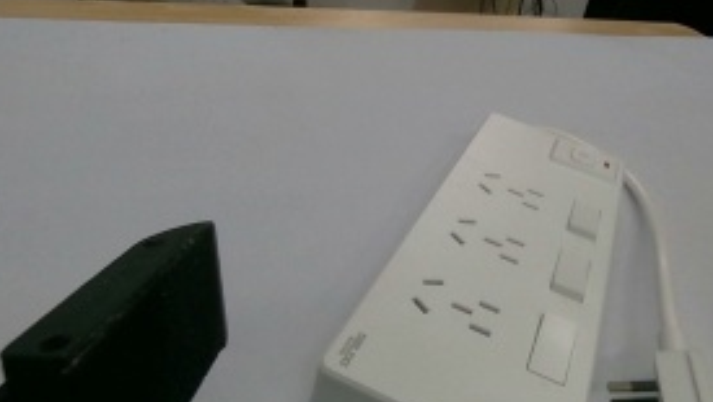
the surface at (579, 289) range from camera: 219mm
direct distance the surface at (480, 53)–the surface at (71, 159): 326mm
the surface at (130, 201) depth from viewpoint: 269mm
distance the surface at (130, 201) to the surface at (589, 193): 223mm
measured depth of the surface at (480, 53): 475mm
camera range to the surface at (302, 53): 421mm
